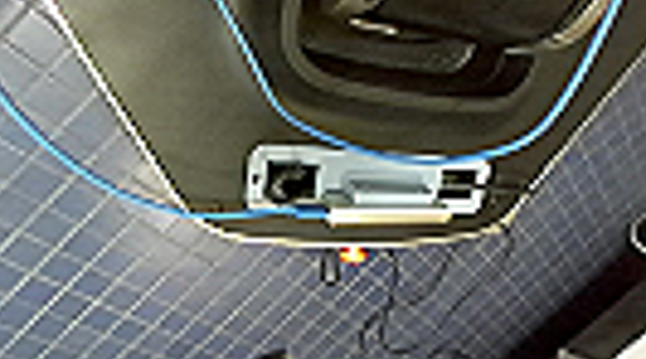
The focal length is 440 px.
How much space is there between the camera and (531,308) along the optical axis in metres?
1.13

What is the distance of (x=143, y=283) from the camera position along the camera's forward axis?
2.368 ft

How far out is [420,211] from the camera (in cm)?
34.3

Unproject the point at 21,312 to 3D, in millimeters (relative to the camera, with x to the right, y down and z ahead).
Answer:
(-456, 204, 676)

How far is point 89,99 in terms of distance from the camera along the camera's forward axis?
0.58 metres

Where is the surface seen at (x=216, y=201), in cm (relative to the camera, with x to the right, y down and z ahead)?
(-7.7, 1.6, 32.1)

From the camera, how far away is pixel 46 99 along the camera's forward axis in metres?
0.56

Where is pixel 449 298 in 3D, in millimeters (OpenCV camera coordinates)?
(299, 281, 1000)

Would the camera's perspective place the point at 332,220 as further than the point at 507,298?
No

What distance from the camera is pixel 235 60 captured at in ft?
0.96

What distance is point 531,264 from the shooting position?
3.427ft

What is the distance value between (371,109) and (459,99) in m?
0.07

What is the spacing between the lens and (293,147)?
32.5 cm

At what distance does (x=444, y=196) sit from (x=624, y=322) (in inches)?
33.83

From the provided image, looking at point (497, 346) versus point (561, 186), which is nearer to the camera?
point (561, 186)

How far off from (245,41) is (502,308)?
1.05 metres

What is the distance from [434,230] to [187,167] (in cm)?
22.1

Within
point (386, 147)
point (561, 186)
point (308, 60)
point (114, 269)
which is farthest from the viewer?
point (561, 186)

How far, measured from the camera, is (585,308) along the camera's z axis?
121.8 centimetres

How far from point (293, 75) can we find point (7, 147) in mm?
468

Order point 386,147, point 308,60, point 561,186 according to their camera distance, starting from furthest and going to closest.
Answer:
point 561,186 > point 386,147 > point 308,60

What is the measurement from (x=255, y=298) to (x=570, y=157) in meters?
0.73

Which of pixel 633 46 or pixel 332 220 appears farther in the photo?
pixel 633 46
